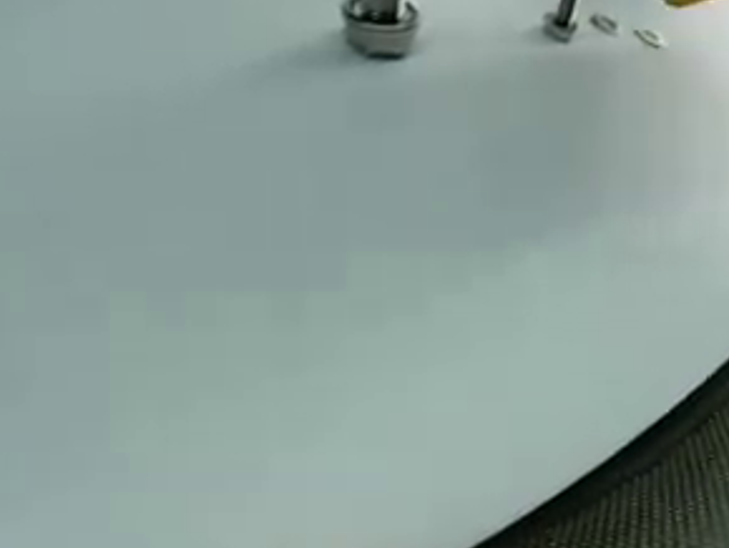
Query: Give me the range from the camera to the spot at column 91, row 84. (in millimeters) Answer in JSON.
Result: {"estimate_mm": 217}
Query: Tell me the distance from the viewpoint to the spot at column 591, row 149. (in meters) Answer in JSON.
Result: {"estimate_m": 0.213}
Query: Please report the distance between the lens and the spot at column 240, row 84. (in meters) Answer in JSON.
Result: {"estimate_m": 0.217}
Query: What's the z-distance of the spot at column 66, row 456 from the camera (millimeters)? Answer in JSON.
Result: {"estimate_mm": 130}
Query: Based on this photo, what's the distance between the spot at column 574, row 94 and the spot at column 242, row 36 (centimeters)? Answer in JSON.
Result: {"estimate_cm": 16.1}
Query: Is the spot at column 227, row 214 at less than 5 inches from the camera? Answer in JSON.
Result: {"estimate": false}
